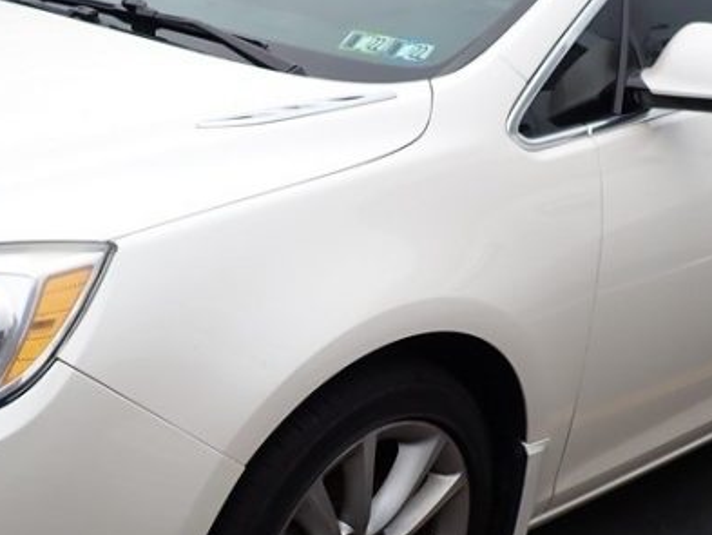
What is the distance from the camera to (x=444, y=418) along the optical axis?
2.37 metres

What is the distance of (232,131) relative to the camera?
2206 mm

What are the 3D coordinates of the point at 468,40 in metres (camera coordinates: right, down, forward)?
(0.21, -0.42, 2.57)

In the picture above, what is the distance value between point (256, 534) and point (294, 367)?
268mm

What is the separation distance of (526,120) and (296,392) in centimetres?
77

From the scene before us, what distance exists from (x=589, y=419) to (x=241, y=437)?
98 centimetres

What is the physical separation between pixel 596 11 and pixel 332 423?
103 cm

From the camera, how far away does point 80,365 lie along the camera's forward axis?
1.82m

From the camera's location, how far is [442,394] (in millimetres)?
2349

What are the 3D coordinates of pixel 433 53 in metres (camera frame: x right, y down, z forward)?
(0.14, -0.39, 2.55)

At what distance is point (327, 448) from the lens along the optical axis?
2140 mm

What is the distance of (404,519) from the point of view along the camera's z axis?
2.40 metres

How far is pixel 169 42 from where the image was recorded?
8.67ft

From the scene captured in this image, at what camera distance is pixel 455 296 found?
228cm

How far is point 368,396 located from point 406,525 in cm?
34

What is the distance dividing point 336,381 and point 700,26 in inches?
41.4

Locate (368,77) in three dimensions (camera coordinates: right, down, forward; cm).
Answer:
(2, -34, 248)

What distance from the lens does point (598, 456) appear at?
111 inches
